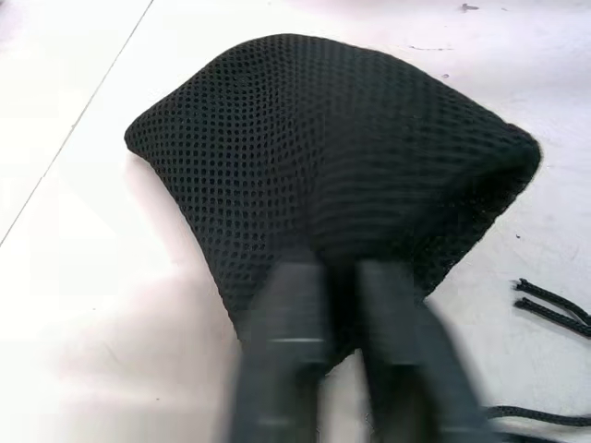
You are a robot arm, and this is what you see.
Find the difference in distance from the camera, point (298, 52) versus point (107, 404). (in inches) No need to be exact. Tell me briefly. -> Depth-wise, point (298, 52) exceeds point (107, 404) by 1 in.
Can you estimate how far point (247, 278) is from point (399, 167) (inches)? No need to be exact. Tell me briefly. -> Point (399, 167) and point (247, 278) sit about 2 in from each other.
I want to know how far point (536, 382) is from point (298, 52). (in inches) No need to be exact. Tell me briefly. -> Straight-line distance, point (536, 382) to point (298, 52): 5 in.
From the camera, how far is point (536, 382) (inches)? No need to be exact. Tell me briefly. -> The z-distance from the camera to point (536, 382) is 4 in.
depth from camera for point (399, 167)
(in inches) No need to be exact. Tell me briefly. -> The camera sees point (399, 167) at a depth of 3 in.
is the camera less than 7 in away from point (247, 278)
Yes or no? -> yes
How far apart are point (107, 404) and point (485, 140) in real space, point to point (inches)? No need to be exact. Tell me briefly. -> Taking depth into account, point (107, 404) and point (485, 140) are 5 in apart.
In this picture, how far from the camera is point (485, 140) (inches)? No need to be exact. Tell me briefly. -> Point (485, 140) sits 3 in from the camera.
